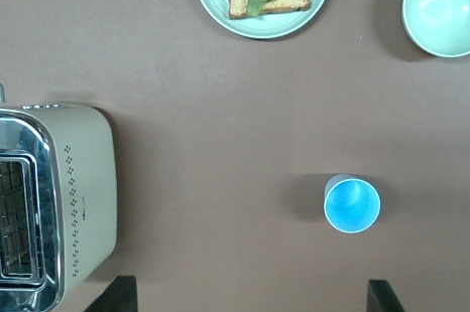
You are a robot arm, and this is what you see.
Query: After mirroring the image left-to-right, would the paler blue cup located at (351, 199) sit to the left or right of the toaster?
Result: left
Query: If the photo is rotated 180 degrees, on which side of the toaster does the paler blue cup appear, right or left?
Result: left
